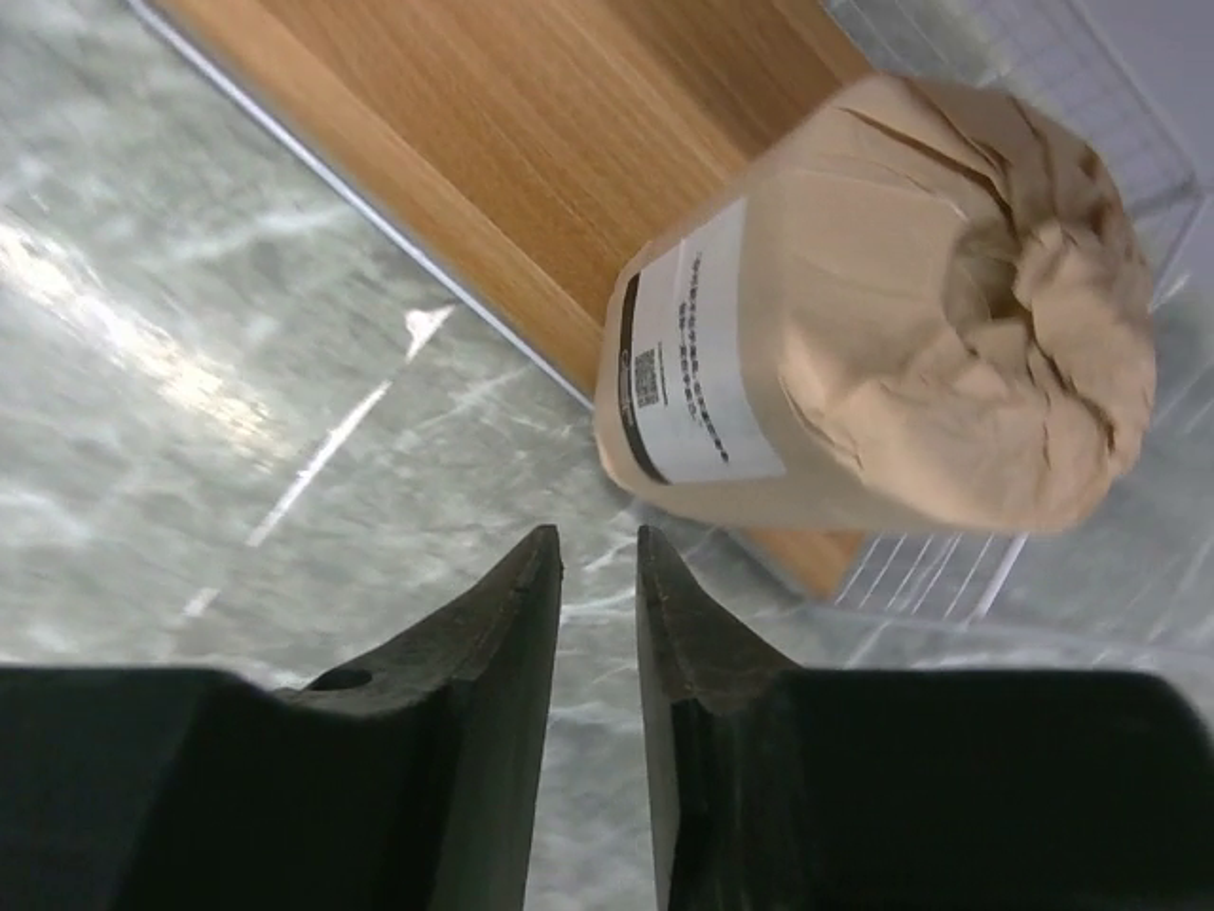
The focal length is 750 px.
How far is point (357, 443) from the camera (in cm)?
22.8
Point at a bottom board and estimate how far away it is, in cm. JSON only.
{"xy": [533, 171], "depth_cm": 24.4}
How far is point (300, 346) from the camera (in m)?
0.225
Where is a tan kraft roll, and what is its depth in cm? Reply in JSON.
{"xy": [892, 323], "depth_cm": 14.2}
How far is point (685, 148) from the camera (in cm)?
26.7
